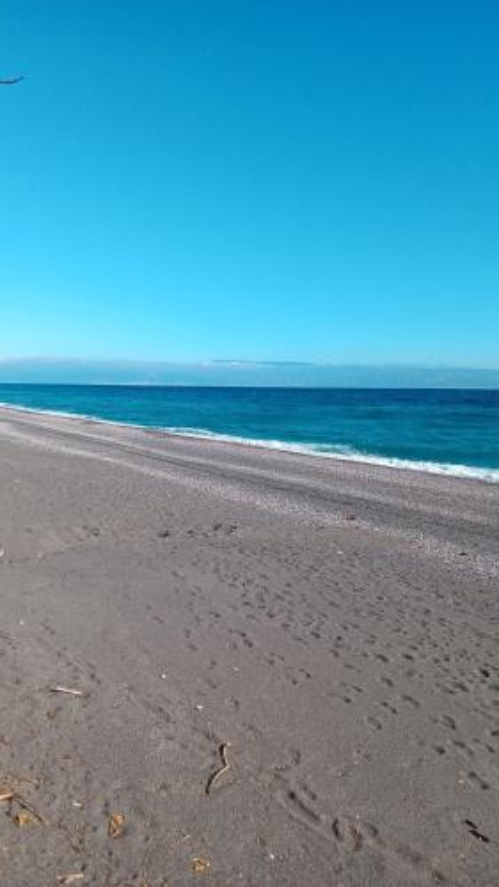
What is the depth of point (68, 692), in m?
5.779
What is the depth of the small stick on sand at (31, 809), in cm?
414.8
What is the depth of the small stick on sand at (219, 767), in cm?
478.7
